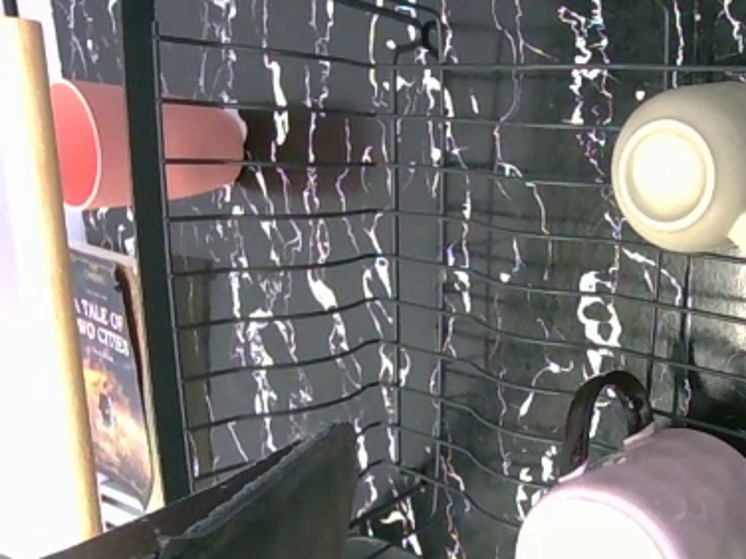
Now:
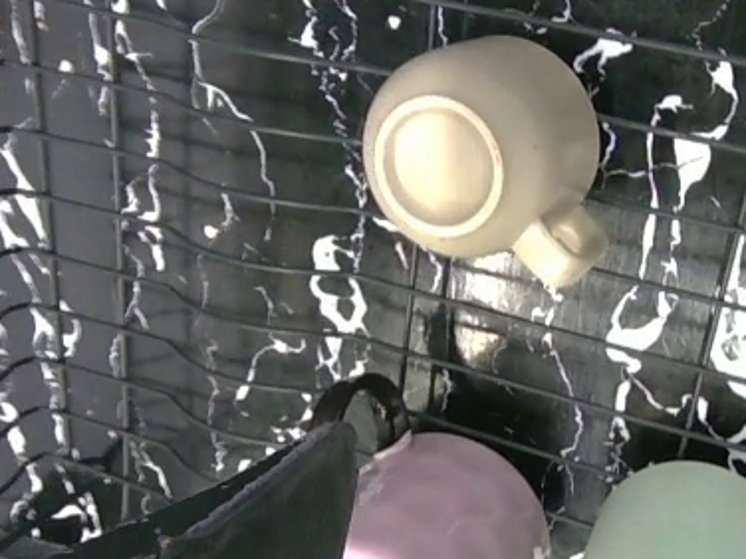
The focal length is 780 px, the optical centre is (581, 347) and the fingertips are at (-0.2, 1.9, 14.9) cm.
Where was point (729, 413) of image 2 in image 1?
out of view
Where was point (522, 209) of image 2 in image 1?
[733, 200]
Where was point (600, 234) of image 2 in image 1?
out of view
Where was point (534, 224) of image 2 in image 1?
[744, 213]
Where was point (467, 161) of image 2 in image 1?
[686, 166]
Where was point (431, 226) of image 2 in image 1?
[662, 223]
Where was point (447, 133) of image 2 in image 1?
[670, 146]
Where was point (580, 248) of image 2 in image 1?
out of view
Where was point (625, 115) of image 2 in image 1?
out of view
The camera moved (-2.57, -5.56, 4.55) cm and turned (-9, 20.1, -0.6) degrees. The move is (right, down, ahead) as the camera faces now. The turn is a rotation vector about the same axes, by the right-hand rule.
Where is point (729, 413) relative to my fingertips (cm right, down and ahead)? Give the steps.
Match in image 1: out of view, so can't triangulate
Estimated depth ≈ 30.8 cm
Right of the camera = (x - centre x) × depth / focal length = (729 - 581) × 30.8 / 780 = 5.8 cm
Down from the camera = (y - centre y) × depth / focal length = (413 - 347) × 30.8 / 780 = 2.6 cm
From the fingertips = (right, down, depth) - fingertips = (5.8, 2.6, 30.8) - (-0.2, 1.9, 14.9) = (6.0, 0.7, 15.9) cm
Would closing now pinch that exact spot? no
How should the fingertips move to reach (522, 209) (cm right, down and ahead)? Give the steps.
Match in image 1: (733, 200)
Lens distortion: small
Without the rotation = (733, 200) rotated by (9, -20.1, 0.6) degrees = (459, 69)
Parallax in y = 69 - 209 = -140 px
Pixels from centre = 69 - 347 = -278 px
Depth = (focal length × move down - pixels from centre × move ahead) / parallax = (780 × (-5.56) - (-278) × 4.55) / (-140) = (-4336.8 - (-1264.9)) / (-140) = -3071.9 / (-140) = 21.9 cm
Right of the camera = (x - centre x) × depth / focal length = (522 - 581) × 21.9 / 780 = -1.7 cm
Down from the camera = (y - centre y) × depth / focal length = (209 - 347) × 21.9 / 780 = -3.9 cm
From the fingertips = (right, down, depth) - fingertips = (-1.7, -3.9, 21.9) - (-0.2, 1.9, 14.9) = (-1.5, -5.8, 7.0) cm
Would closing now pinch that exact spot? no
